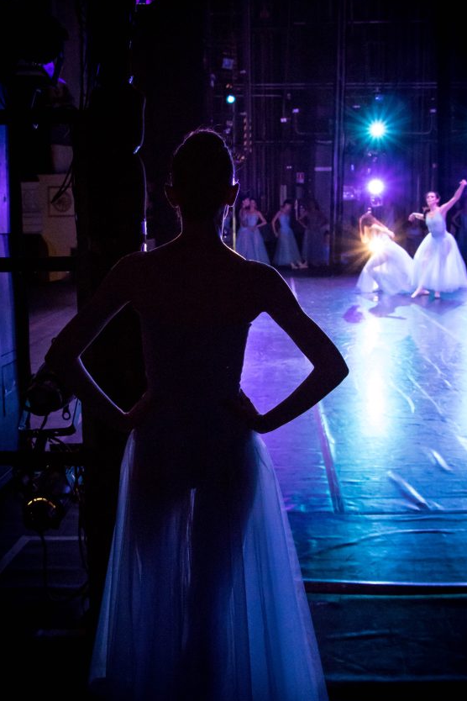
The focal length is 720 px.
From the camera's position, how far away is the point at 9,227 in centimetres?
409

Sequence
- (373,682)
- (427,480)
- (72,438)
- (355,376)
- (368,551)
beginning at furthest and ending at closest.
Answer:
(355,376), (72,438), (427,480), (368,551), (373,682)

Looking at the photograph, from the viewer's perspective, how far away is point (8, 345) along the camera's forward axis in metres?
4.29

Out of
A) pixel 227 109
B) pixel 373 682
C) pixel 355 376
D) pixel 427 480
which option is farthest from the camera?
pixel 227 109

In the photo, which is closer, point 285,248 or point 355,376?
point 355,376

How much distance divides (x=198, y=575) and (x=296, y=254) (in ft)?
56.9

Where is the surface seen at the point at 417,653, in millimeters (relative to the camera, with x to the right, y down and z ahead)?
(680, 1122, 2656)

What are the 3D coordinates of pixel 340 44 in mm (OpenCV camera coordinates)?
(2450, -6982, 16321)

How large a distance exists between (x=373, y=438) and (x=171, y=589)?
360 cm

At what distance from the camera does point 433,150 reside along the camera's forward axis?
20248 millimetres

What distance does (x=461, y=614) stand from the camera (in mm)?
2913

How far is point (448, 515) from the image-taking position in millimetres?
3896

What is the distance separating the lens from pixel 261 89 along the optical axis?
1932 cm

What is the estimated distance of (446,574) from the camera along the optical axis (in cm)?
324

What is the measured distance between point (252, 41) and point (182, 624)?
19267 mm

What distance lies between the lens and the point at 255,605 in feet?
6.20

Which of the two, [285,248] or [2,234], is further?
[285,248]

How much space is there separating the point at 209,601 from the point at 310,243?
17311 mm

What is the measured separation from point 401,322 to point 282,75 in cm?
1186

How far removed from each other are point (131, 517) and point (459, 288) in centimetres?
1260

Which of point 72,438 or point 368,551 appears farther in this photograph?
point 72,438

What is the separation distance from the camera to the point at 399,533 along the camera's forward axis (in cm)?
370

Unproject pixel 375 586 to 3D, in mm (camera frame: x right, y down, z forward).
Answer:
(623, 1031, 3136)
